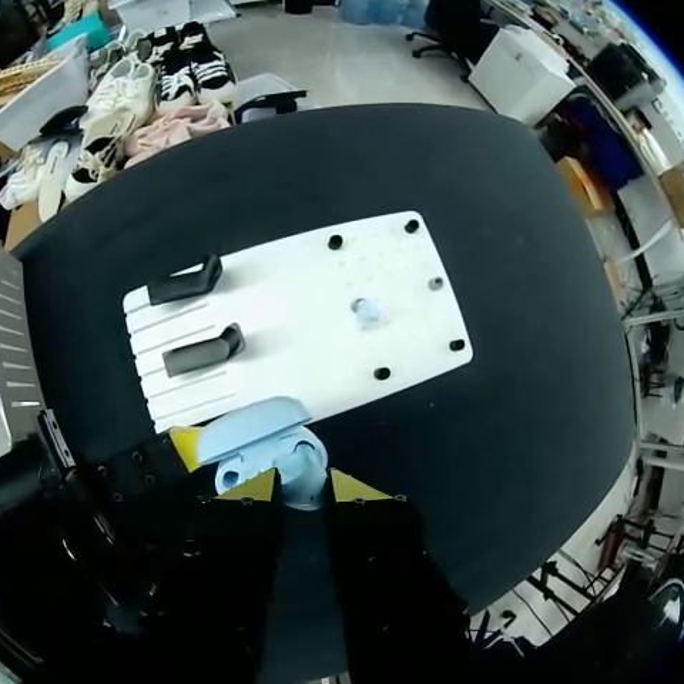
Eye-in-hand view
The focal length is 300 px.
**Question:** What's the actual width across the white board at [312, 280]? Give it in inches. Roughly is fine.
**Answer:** ~6 in

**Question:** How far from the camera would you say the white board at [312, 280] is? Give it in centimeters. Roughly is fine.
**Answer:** ~25 cm

